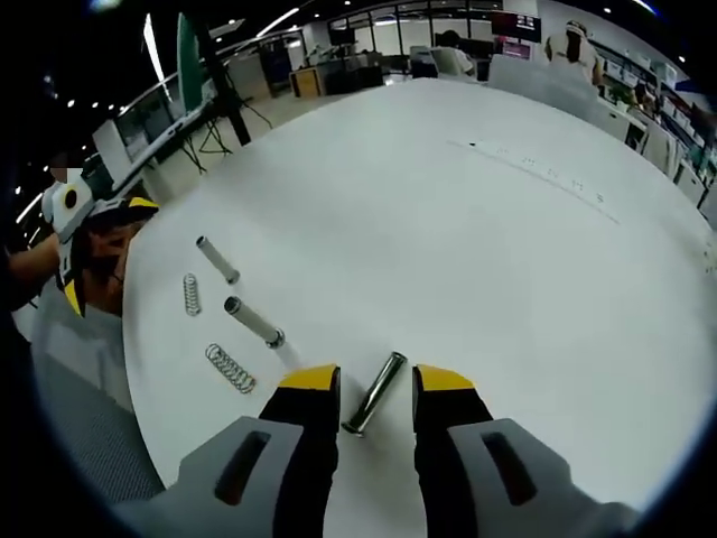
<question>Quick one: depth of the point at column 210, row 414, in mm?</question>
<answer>It's 131 mm away.</answer>
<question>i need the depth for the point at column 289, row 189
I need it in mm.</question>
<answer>Approximately 302 mm.</answer>
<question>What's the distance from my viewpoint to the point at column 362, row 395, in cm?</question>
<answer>About 13.5 cm from the camera.</answer>
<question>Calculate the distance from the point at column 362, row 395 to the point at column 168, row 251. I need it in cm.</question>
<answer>Close to 36.3 cm.</answer>
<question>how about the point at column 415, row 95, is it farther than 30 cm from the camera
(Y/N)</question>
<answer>Y</answer>
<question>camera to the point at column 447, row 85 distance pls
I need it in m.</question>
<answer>It's about 0.657 m away.</answer>
